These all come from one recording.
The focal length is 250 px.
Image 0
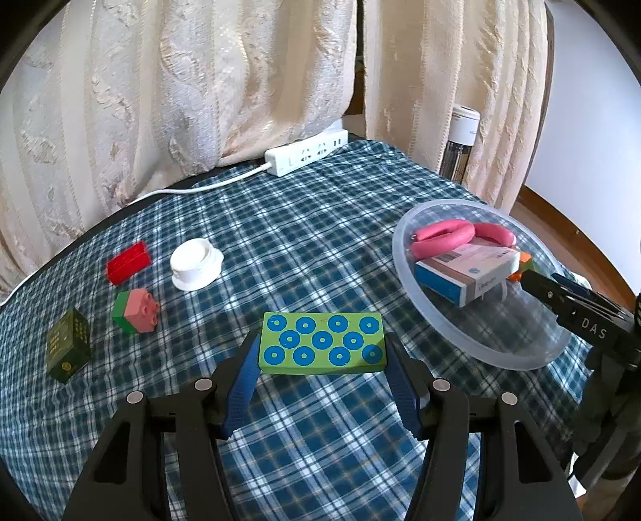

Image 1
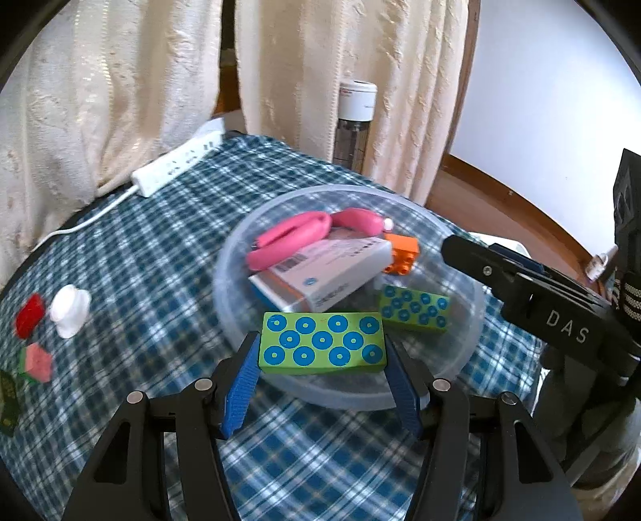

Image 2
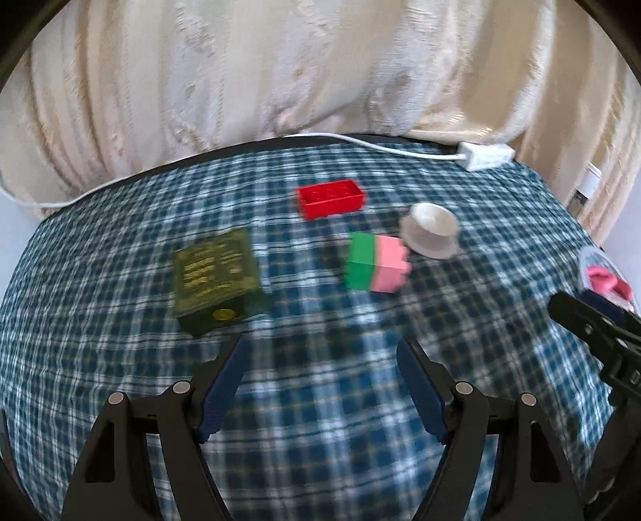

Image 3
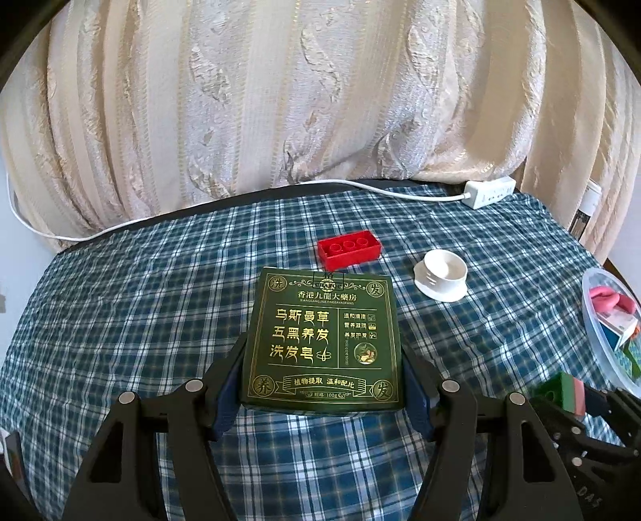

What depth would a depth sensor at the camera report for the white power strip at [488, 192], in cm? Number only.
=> 35.9
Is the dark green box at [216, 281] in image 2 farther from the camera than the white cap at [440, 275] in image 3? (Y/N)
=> N
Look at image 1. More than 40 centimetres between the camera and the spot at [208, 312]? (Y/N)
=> N
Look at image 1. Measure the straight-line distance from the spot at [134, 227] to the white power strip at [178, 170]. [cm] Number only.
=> 13.7
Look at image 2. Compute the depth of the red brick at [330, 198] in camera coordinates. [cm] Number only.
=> 23.8
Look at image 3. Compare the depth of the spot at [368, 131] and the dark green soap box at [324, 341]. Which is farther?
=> spot at [368, 131]
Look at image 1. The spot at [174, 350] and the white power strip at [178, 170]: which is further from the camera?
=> white power strip at [178, 170]
